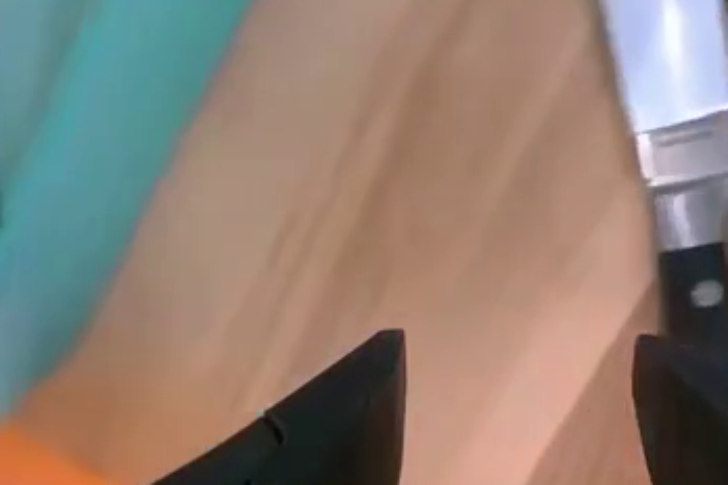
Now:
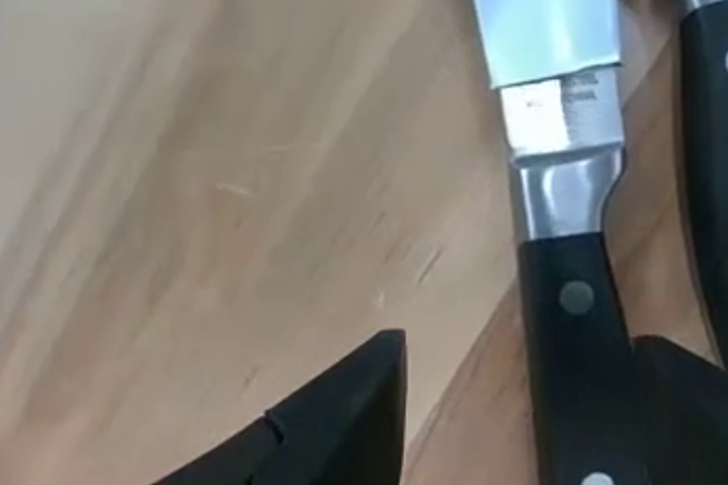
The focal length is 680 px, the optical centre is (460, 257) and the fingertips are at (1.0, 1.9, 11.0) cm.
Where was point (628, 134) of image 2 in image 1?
out of view
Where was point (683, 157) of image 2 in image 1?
out of view
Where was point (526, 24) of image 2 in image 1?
[658, 82]
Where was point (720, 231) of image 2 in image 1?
out of view
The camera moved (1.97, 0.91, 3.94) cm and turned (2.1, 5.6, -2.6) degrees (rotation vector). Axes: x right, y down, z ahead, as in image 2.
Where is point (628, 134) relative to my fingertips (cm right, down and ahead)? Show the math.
Match in image 1: out of view, so can't triangulate
Estimated depth ≈ 13.2 cm
Right of the camera = (x - centre x) * depth / focal length = (628 - 460) * 13.2 / 680 = 3.3 cm
Down from the camera = (y - centre y) * depth / focal length = (134 - 257) * 13.2 / 680 = -2.4 cm
From the fingertips = (right, down, depth) - fingertips = (3.3, -2.4, 13.2) - (1.0, 1.9, 11.0) = (2.3, -4.3, 2.2) cm
Between the fingers? no
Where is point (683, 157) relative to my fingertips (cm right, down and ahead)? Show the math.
Match in image 1: out of view, so can't triangulate
Estimated depth ≈ 12.3 cm
Right of the camera = (x - centre x) * depth / focal length = (683 - 460) * 12.3 / 680 = 4.0 cm
Down from the camera = (y - centre y) * depth / focal length = (157 - 257) * 12.3 / 680 = -1.8 cm
From the fingertips = (right, down, depth) - fingertips = (4.0, -1.8, 12.3) - (1.0, 1.9, 11.0) = (3.0, -3.7, 1.3) cm
Between the fingers? no
